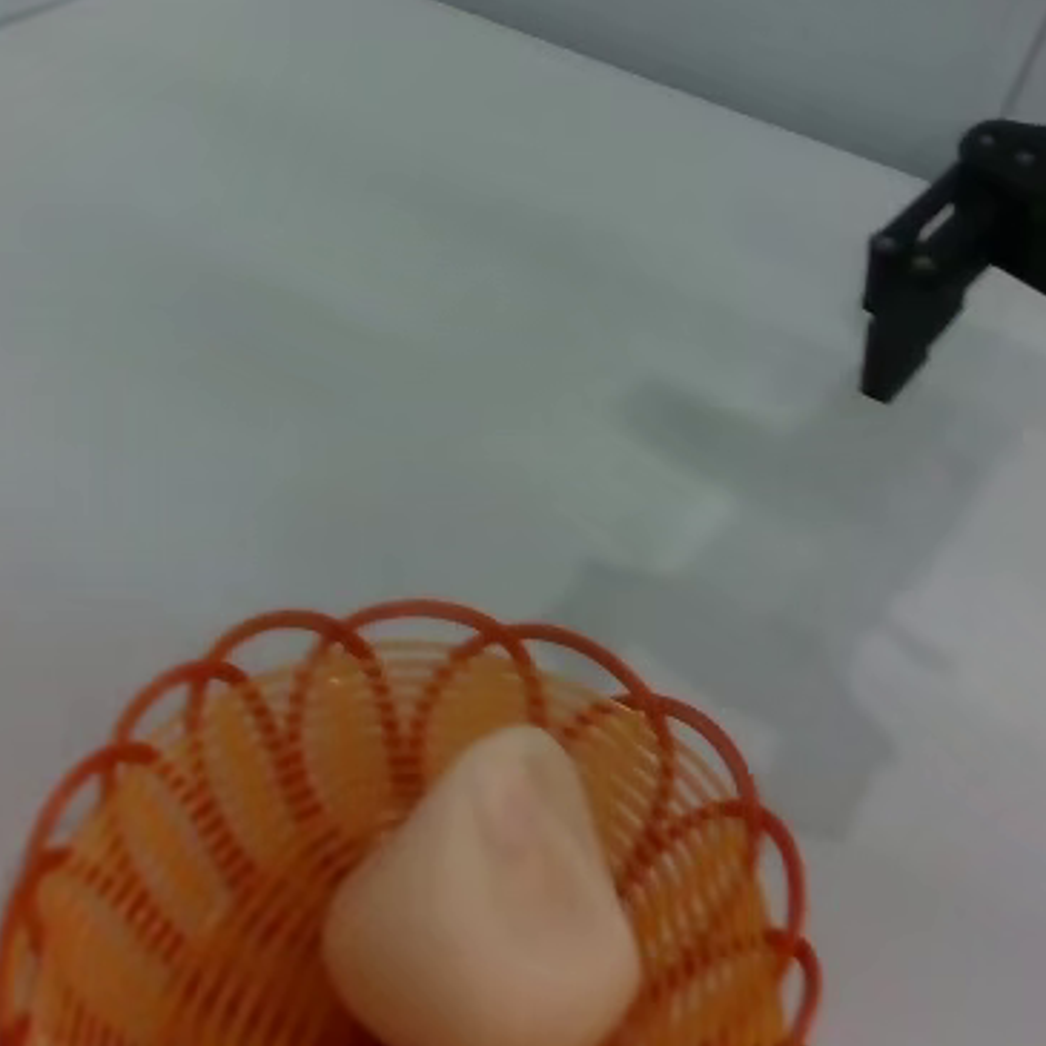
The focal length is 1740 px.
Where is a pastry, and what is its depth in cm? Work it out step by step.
Position in the image: (474, 909)
Opposite edges: (323, 962), (609, 867)
Size in the image = √((609 - 323)² + (962 - 867)²) = 301 px
Physical size ≈ 5.2 cm
Distance = focal length · physical size / size in the image = 1740 · 5.2 / 301 = 30.1 cm
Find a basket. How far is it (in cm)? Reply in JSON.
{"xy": [184, 881], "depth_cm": 31.8}
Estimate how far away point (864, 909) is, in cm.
40.3
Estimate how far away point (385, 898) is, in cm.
29.0
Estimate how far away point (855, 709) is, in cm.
47.0
